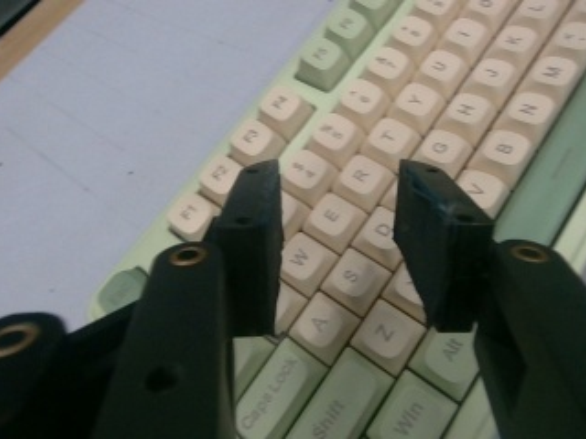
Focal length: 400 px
I need to know which is nearer the camera, the point at (x=114, y=419) or the point at (x=83, y=346). -> point at (x=114, y=419)
I need to know which is nearer the camera, the point at (x=178, y=64) or the letter keys located at (x=361, y=172). -> letter keys located at (x=361, y=172)
I need to know which is nearer the camera, the point at (x=411, y=225) or the point at (x=195, y=149). -> point at (x=411, y=225)
I need to know which is nearer the camera, the point at (x=209, y=253) or the point at (x=103, y=110). -> point at (x=209, y=253)
